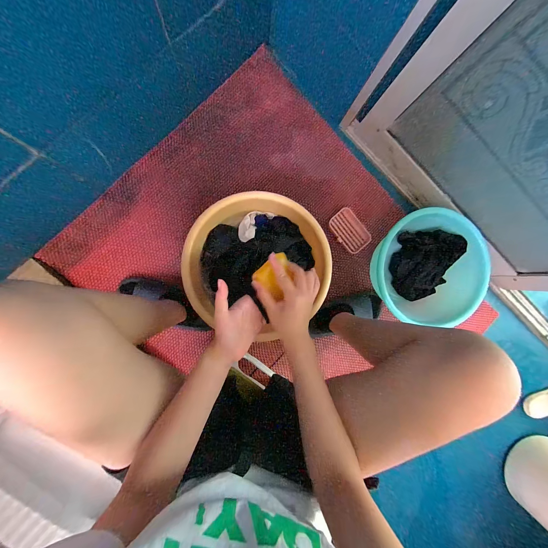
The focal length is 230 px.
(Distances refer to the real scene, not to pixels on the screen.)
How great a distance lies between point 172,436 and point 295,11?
90.1cm

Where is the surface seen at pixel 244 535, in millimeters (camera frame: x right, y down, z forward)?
(-27, 243, 215)

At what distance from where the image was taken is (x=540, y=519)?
682 mm

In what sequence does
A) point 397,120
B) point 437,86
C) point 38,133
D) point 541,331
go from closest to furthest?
point 38,133 → point 437,86 → point 397,120 → point 541,331

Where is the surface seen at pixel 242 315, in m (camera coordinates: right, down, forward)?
(-0.049, 0.065, 0.364)

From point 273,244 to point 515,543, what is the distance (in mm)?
1161

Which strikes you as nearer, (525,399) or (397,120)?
(397,120)

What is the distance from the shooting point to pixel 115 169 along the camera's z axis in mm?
595

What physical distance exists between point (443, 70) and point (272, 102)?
1.443ft

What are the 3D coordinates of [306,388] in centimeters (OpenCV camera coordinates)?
(4.9, 17.3, 35.0)

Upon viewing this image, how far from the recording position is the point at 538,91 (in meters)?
0.387

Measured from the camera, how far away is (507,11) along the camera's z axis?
34.8 cm

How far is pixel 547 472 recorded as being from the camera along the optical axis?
2.237ft

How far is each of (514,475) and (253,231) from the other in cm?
115.5

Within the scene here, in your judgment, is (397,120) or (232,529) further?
(397,120)

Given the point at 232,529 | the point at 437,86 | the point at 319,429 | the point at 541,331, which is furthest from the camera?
the point at 541,331

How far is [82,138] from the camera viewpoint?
499 mm

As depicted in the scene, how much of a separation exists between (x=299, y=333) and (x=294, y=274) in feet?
0.309

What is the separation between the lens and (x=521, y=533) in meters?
0.703

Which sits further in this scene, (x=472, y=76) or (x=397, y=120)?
(x=397, y=120)

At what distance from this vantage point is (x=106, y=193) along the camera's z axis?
61.2 centimetres

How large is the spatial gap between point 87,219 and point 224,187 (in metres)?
0.410

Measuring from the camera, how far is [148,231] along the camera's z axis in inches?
29.34
